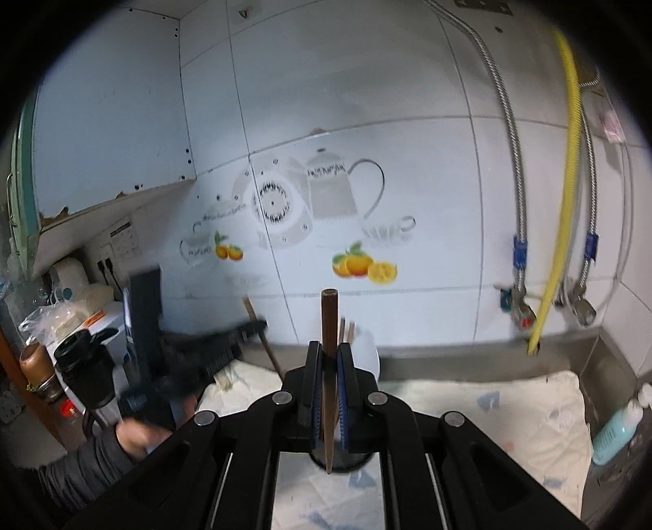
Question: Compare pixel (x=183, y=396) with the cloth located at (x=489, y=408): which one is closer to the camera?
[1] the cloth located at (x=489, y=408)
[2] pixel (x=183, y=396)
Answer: [2]

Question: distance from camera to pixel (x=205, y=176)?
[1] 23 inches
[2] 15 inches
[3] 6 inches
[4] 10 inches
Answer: [2]

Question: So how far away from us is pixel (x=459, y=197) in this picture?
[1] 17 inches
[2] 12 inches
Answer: [2]

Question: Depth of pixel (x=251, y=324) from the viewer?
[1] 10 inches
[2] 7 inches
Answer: [1]

